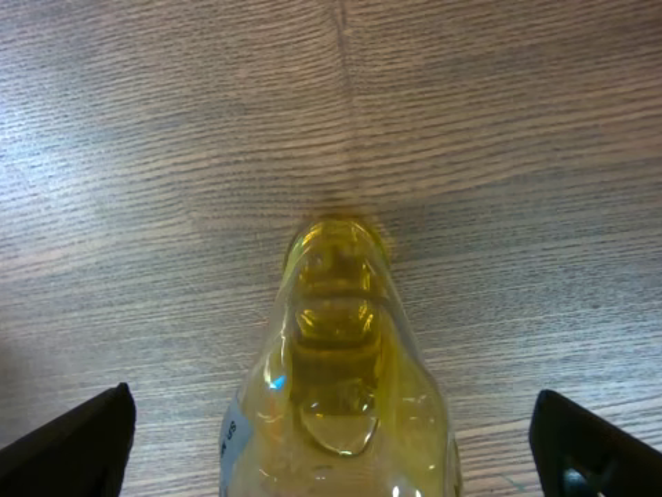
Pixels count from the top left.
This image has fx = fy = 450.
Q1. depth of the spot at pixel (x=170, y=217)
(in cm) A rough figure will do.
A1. about 19 cm

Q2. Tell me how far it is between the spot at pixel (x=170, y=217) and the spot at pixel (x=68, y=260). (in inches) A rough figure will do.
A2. about 2 in

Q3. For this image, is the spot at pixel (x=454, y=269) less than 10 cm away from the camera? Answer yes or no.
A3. no

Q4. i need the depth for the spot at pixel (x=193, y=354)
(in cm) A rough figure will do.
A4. about 21 cm

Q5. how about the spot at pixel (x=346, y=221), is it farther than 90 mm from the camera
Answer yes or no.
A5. yes

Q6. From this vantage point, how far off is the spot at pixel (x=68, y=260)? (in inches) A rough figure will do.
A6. about 8 in

